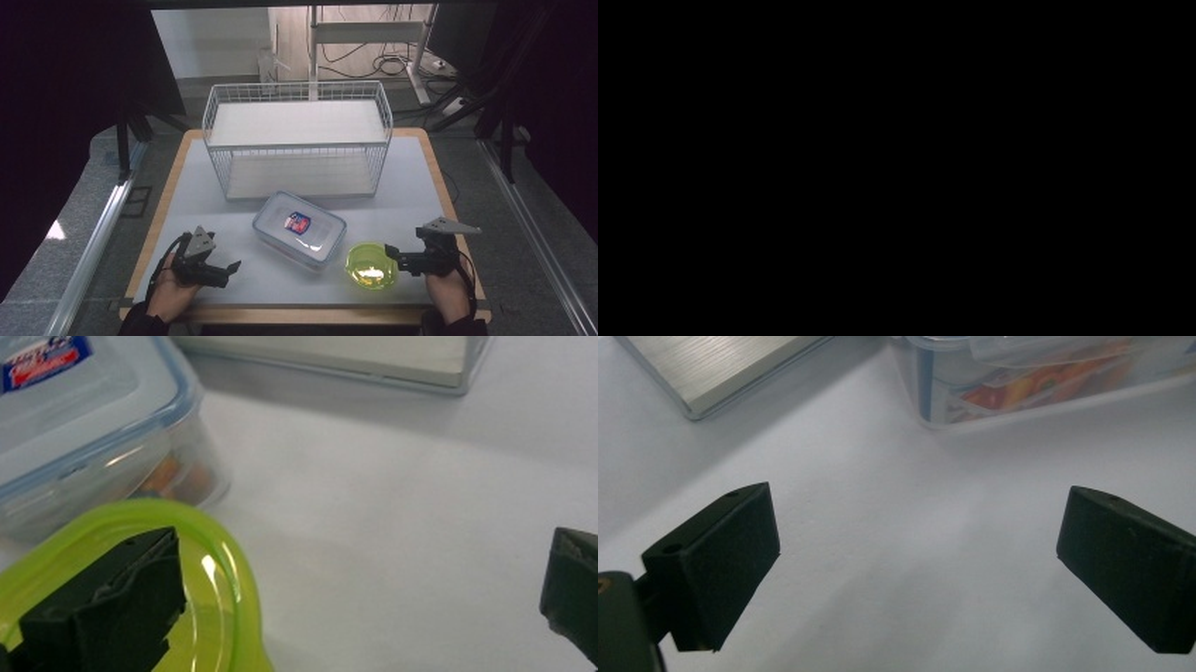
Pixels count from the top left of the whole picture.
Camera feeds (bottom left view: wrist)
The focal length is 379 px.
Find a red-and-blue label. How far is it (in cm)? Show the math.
Pixel: (44, 357)
Edge pixels: (0, 379), (86, 341)
Apparent size = sqrt((86 - 0)**2 + (379 - 341)**2) = 94 px
Actual size ~ 4.9 cm
Depth = focal length * actual size / apparent size = 379 * 4.9 / 94 = 19.8 cm
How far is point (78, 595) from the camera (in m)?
0.061
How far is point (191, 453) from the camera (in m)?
0.192
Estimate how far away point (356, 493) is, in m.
0.209
